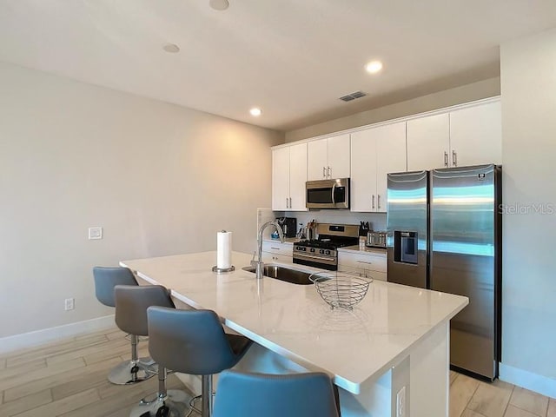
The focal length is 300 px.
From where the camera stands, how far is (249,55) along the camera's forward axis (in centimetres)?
266

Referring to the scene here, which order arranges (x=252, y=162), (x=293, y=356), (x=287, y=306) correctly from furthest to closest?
(x=252, y=162) > (x=287, y=306) > (x=293, y=356)

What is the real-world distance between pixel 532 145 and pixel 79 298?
4.52m

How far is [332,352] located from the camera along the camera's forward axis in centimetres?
102

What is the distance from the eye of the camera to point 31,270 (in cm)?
301

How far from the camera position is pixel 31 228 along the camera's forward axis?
9.85 ft

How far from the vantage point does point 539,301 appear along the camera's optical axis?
2.27 m

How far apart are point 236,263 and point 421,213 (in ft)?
5.76

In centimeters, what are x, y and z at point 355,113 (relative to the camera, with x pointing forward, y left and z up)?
(432, -113, 138)

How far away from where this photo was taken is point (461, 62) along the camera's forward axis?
2773 millimetres

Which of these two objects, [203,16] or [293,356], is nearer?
[293,356]

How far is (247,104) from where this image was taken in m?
3.94

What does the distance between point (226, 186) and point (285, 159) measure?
1.06 meters

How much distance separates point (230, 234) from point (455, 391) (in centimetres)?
209

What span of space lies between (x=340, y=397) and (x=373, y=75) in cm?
292

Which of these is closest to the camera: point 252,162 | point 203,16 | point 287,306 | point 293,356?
point 293,356

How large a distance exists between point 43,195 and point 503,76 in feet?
14.5

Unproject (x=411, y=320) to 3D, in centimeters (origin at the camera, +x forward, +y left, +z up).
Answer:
(130, -58, -49)

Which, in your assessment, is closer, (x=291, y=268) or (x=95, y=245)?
(x=291, y=268)

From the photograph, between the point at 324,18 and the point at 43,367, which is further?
the point at 43,367

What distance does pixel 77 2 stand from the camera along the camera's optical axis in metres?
1.99

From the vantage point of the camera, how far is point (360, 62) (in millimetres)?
2779

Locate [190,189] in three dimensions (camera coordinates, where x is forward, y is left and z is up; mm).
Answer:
(4125, 1207, 258)
